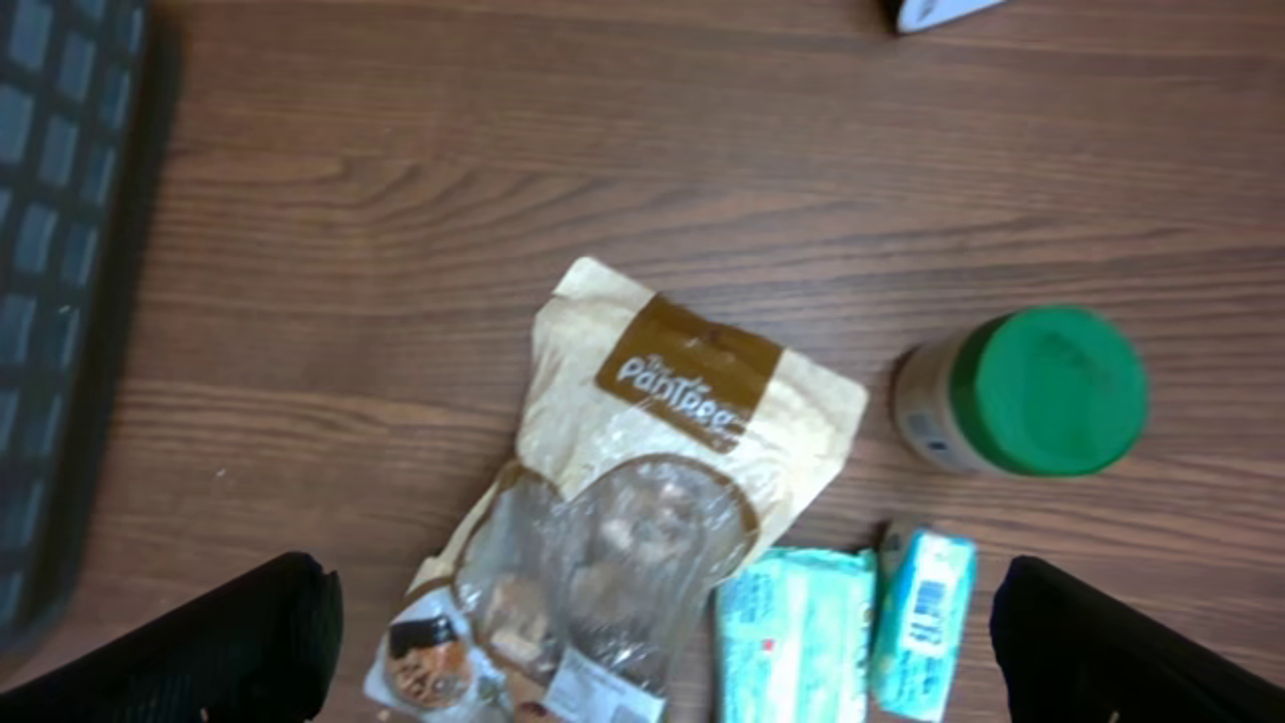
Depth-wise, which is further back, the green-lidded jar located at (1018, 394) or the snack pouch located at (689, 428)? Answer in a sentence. In this photo, of the green-lidded jar located at (1018, 394) and the snack pouch located at (689, 428), the more distant one is the snack pouch.
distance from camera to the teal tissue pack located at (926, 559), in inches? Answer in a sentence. From the viewpoint of this photo, the teal tissue pack located at (926, 559) is 10.7 inches away.
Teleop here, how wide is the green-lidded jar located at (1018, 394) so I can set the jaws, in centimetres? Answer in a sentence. The span of the green-lidded jar located at (1018, 394) from edge to edge is 6.2 centimetres.
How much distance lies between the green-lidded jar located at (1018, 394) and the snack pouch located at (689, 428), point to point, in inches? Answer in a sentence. The distance of the green-lidded jar located at (1018, 394) from the snack pouch located at (689, 428) is about 5.1 inches.
